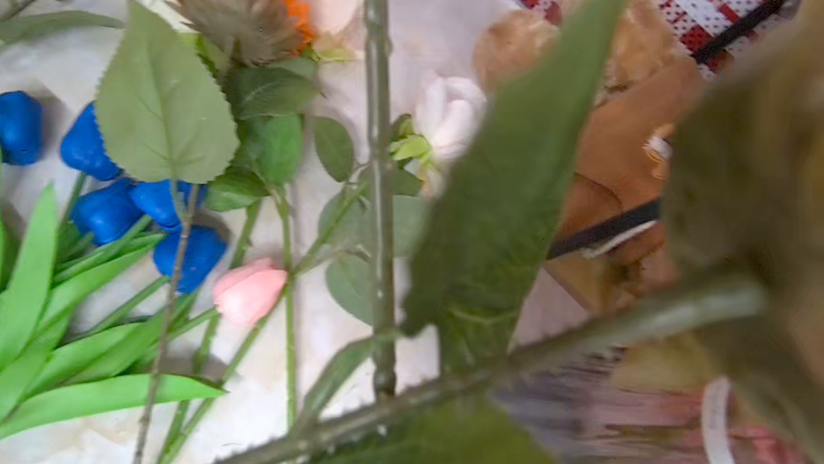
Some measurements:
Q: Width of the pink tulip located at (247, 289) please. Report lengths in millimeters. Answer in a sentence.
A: From the image, the width of the pink tulip located at (247, 289) is estimated at 34 mm.
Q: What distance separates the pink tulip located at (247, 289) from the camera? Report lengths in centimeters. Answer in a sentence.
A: The pink tulip located at (247, 289) has a depth from the camera of 27.9 cm.
